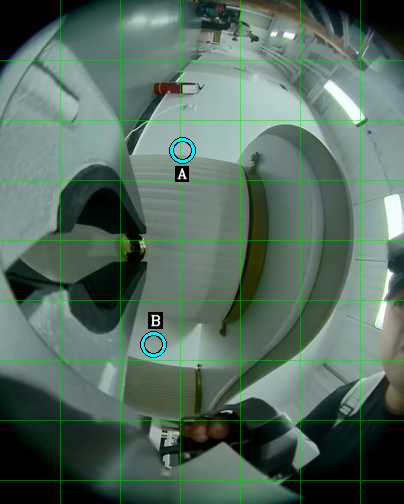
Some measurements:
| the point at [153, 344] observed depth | 63.3cm |
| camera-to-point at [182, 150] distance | 66.2cm |
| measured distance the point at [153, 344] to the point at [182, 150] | 131.2cm |
